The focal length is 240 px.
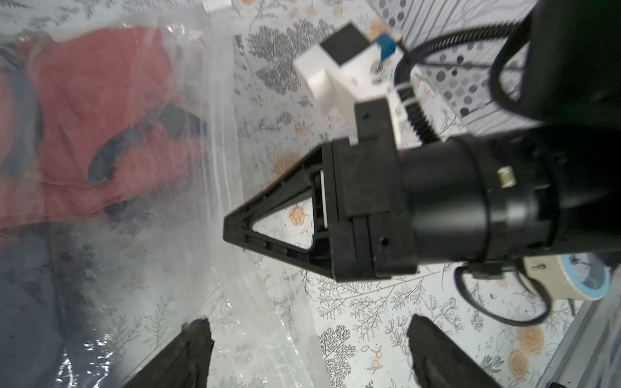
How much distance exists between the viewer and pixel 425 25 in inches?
16.65

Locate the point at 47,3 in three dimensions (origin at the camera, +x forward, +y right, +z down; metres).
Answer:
(0.276, -0.310, -0.211)

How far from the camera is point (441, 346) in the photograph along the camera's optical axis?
77 mm

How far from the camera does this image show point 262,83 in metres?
0.315

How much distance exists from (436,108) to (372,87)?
291 millimetres

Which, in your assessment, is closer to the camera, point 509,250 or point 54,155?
point 509,250

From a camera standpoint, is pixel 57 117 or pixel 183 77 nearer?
pixel 57 117

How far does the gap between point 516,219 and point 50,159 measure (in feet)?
1.099

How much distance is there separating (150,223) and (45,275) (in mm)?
88

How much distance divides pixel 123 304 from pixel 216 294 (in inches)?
3.15

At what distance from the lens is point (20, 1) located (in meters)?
0.270

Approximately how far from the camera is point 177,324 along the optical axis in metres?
0.222

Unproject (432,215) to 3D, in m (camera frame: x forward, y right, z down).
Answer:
(0.098, 0.049, 0.008)

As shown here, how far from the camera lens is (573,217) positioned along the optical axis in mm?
89

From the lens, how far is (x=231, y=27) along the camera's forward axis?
0.328 m

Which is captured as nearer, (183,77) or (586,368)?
(183,77)

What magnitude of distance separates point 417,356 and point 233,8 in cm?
41.7

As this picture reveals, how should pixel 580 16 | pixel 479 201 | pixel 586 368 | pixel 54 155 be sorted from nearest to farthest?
pixel 580 16 → pixel 479 201 → pixel 54 155 → pixel 586 368

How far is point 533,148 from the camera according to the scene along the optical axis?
0.097 meters

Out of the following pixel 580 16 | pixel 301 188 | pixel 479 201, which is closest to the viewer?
pixel 580 16

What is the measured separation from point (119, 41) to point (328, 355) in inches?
16.07

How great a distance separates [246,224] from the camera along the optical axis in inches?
5.82

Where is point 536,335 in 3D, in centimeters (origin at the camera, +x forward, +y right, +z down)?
(31.4, 28.7, 16.8)
